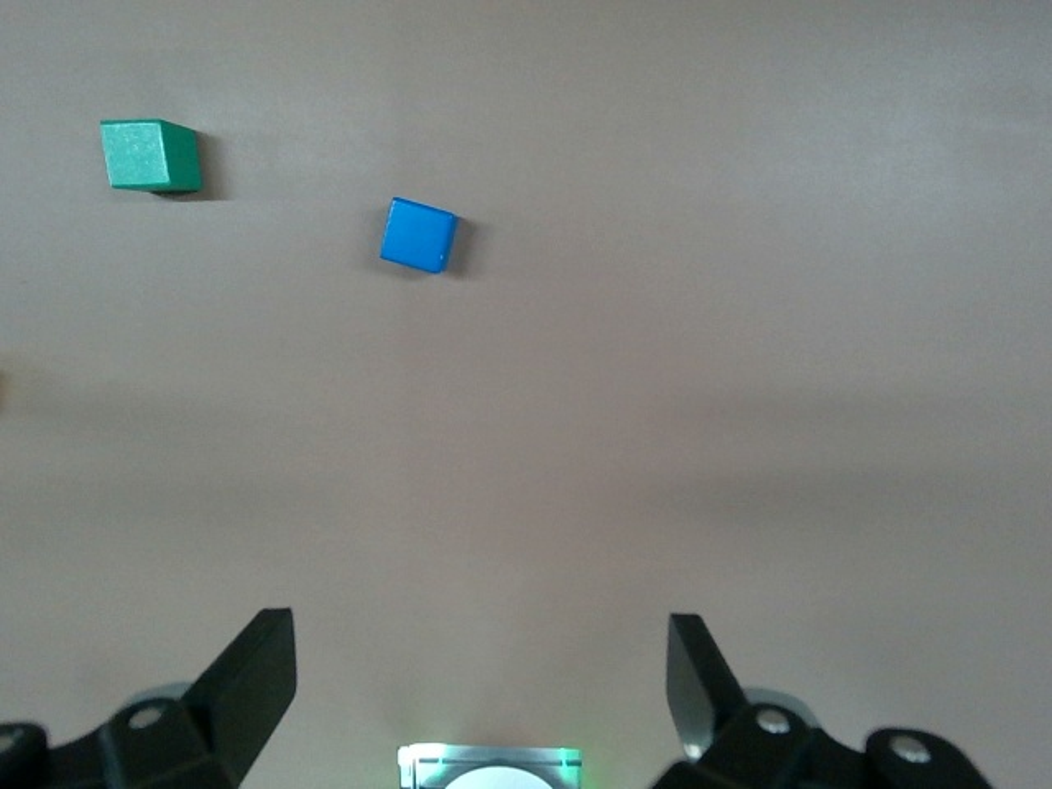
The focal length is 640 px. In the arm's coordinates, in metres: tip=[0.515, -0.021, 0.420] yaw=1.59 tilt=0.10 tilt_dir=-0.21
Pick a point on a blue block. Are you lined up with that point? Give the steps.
Blue block: at (418, 237)
Where the gripper would land: (523, 364)
Offset right in the image ≈ -0.081 m
Offset up in the image ≈ 0.113 m
Image right, in the arm's axes = (cos(yaw), sin(yaw)) = (cos(1.59), sin(1.59)) = (-0.019, 1.000)
Image up, in the arm's axes = (-sin(yaw), cos(yaw)) = (-1.000, -0.019)
Move = offset right · image right + offset up · image up = -0.081 · (-0.019, 1.000) + 0.113 · (-1.000, -0.019) = (-0.111, -0.083) m
Goal = tip + move = (0.515, -0.021) + (-0.111, -0.083) = (0.404, -0.104) m
Length of the move = √((-0.111)² + (-0.083)²) = 0.139 m
Lined up (within 0.02 m)? 0.139 ≥ 0.02, so no
